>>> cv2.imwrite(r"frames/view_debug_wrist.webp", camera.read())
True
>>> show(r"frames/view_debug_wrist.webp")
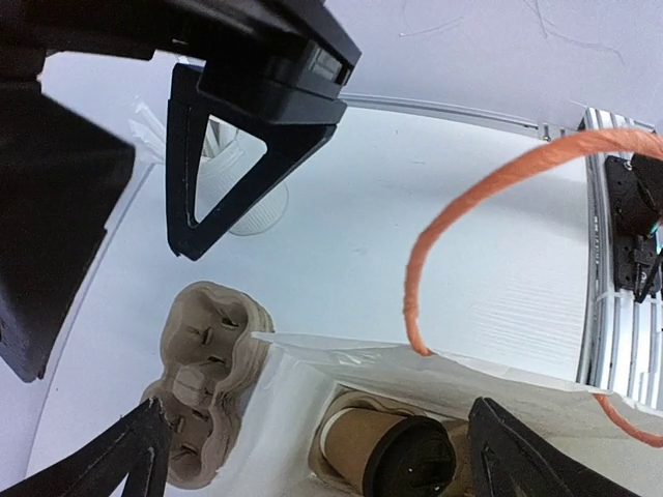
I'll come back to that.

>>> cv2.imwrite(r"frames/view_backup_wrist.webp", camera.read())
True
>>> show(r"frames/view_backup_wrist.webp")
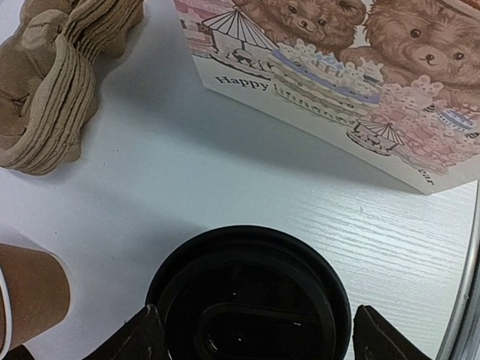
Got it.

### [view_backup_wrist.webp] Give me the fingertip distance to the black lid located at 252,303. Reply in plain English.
About 18 millimeters straight-line.

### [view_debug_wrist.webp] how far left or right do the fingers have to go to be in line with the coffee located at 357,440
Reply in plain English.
Just about 29 millimeters to the right.

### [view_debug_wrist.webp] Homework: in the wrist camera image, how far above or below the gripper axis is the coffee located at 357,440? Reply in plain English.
Should be 164 millimeters down.

